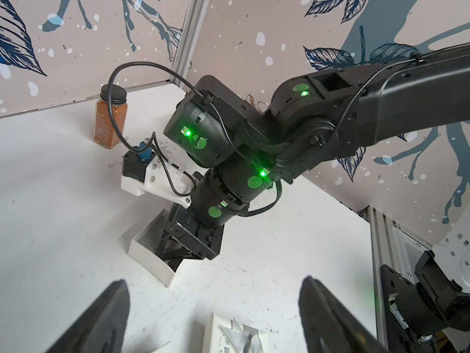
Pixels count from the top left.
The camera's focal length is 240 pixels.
Question: Answer true or false: in the wrist camera view, the gripper is to the right of the spice jar.
Answer: true

Question: Looking through the wrist camera, on which side of the gripper would you not find the spice jar: left or right?
Answer: right

